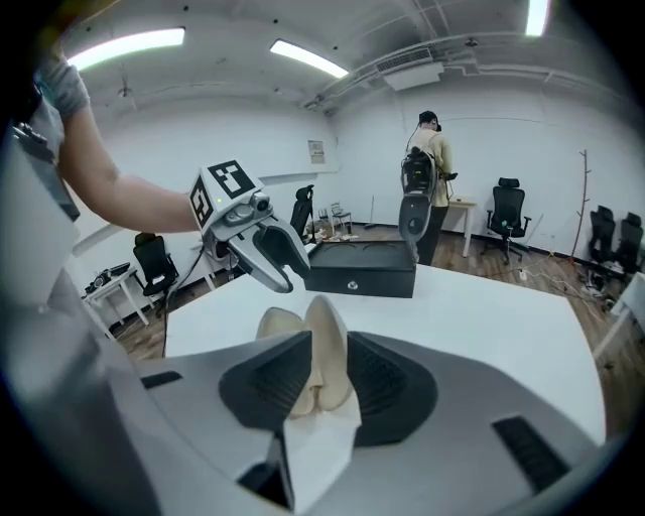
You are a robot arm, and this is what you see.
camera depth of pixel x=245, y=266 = 18.3 cm
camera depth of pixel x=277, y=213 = 286.3 cm
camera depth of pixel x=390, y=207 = 311.3 cm
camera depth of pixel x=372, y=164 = 296.8 cm
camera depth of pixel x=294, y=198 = 304.2 cm
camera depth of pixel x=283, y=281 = 18.2 cm
